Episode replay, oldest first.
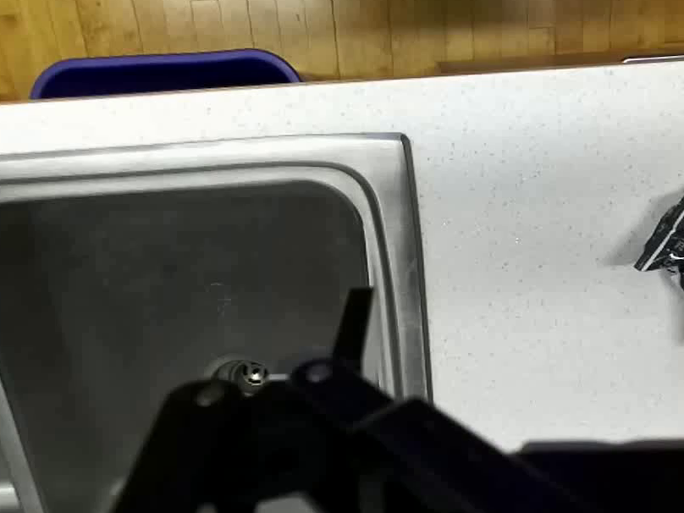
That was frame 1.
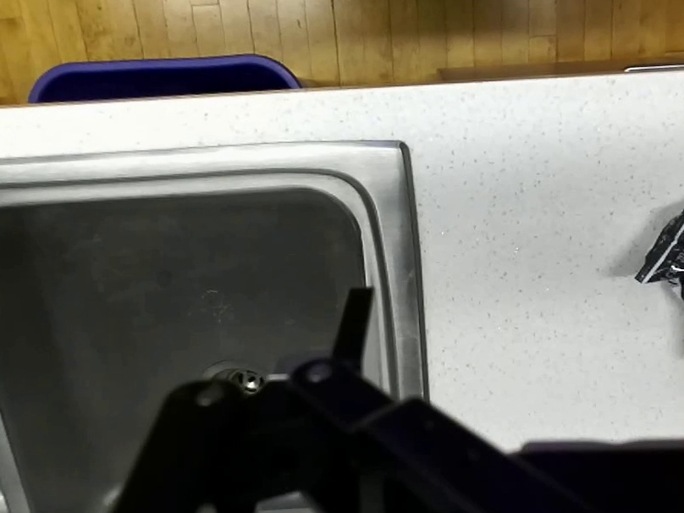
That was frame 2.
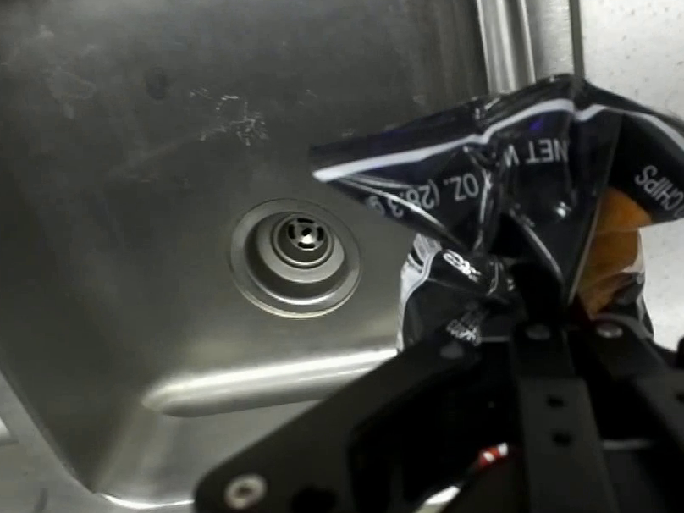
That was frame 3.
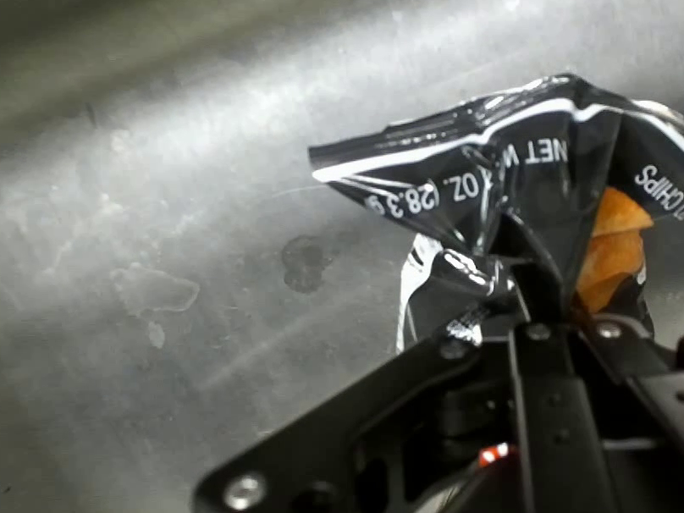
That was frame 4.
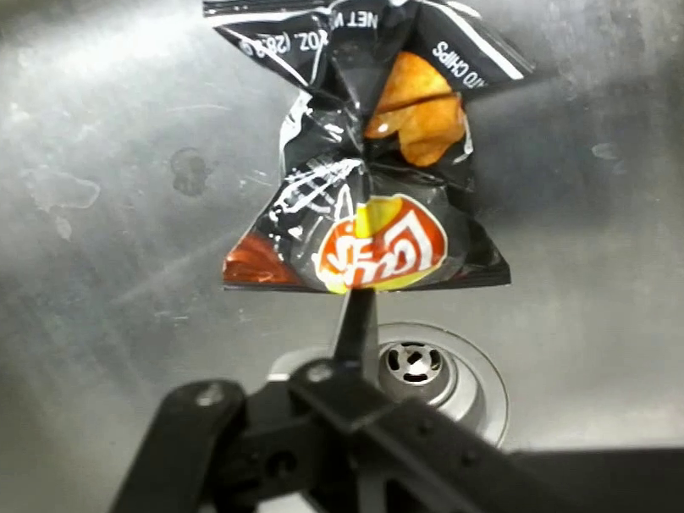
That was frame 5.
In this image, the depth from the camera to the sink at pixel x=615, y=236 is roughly 0.284 m.
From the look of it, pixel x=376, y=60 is 0.205 m from the camera.
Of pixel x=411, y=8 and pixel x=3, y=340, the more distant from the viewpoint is pixel x=3, y=340.
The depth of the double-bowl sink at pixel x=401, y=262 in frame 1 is 0.548 m.
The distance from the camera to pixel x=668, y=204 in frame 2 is 0.494 m.
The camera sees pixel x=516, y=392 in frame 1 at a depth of 0.583 m.
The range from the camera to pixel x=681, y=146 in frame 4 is 0.126 m.
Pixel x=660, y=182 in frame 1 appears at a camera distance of 0.497 m.
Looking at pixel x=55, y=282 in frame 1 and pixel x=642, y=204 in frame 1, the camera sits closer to pixel x=642, y=204 in frame 1.
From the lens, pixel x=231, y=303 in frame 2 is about 0.718 m away.
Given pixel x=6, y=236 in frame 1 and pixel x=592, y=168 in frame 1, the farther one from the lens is pixel x=6, y=236 in frame 1.
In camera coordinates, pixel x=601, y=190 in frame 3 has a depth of 0.128 m.
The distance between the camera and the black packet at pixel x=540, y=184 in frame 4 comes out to 0.130 m.
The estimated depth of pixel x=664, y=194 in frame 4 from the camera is 0.132 m.
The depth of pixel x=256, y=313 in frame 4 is 0.265 m.
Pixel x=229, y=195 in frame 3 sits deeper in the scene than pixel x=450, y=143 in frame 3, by 0.388 m.
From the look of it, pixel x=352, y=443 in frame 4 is 0.096 m from the camera.
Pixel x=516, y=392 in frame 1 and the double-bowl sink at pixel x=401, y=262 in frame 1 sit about 0.175 m from each other.
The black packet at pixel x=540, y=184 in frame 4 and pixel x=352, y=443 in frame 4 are 0.070 m apart.
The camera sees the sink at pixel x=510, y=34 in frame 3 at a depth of 0.306 m.
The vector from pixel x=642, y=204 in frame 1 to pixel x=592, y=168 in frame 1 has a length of 0.056 m.
